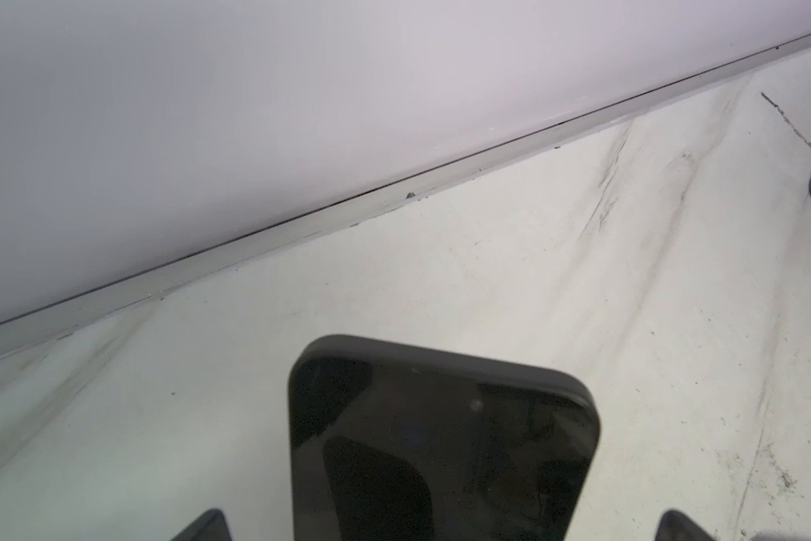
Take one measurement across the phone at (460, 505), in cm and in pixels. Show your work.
True size ~ 7.3 cm
Edges: (293, 505), (576, 505)
Apparent size = 576 - 293 = 283 px
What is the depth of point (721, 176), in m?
0.347
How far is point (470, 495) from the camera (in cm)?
10.4
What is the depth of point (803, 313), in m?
0.302
